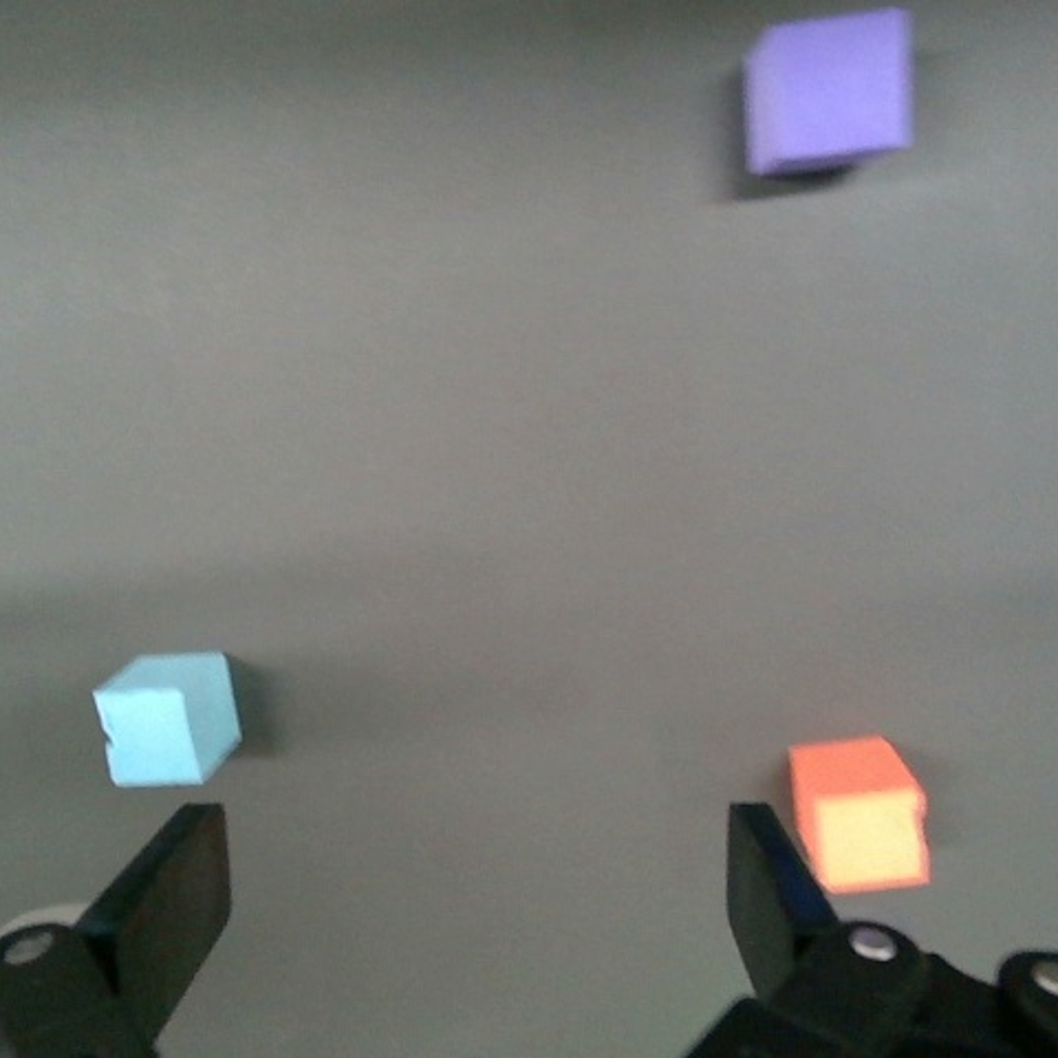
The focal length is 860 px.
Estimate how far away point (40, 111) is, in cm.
48.2
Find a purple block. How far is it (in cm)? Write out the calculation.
Location: (827, 82)
Opposite edges: (745, 96), (910, 88)
Apparent size = √((910 - 745)² + (96 - 88)²) = 165 px
Physical size ≈ 8.1 cm
Distance from the camera = focal length · physical size / apparent size = 860 · 8.1 / 165 = 42.2 cm
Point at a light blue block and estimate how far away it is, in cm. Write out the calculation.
Location: (166, 706)
Opposite edges: (101, 723), (236, 715)
Apparent size = √((236 - 101)² + (723 - 715)²) = 135 px
Physical size ≈ 8.1 cm
Distance from the camera = focal length · physical size / apparent size = 860 · 8.1 / 135 = 51.6 cm
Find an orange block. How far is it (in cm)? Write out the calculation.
Location: (860, 803)
Opposite edges: (853, 741), (869, 890)
Apparent size = √((869 - 853)² + (890 - 741)²) = 150 px
Physical size ≈ 8.9 cm
Distance from the camera = focal length · physical size / apparent size = 860 · 8.9 / 150 = 51.0 cm
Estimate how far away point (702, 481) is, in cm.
51.6
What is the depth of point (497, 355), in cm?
50.3
